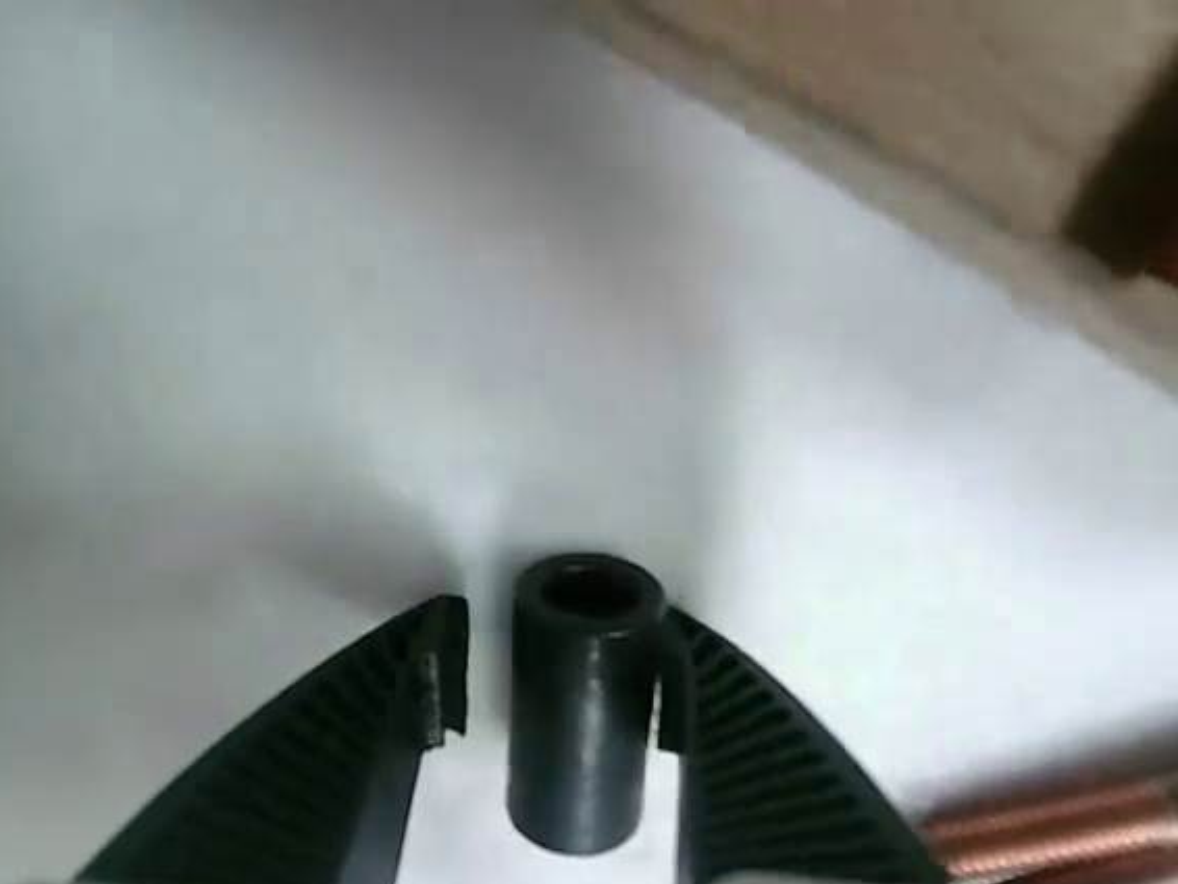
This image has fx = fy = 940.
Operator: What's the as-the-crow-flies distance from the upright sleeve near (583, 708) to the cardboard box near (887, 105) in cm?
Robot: Approximately 6.8 cm
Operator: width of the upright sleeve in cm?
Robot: Approximately 2.1 cm
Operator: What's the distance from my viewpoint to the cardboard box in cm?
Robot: Approximately 8.2 cm
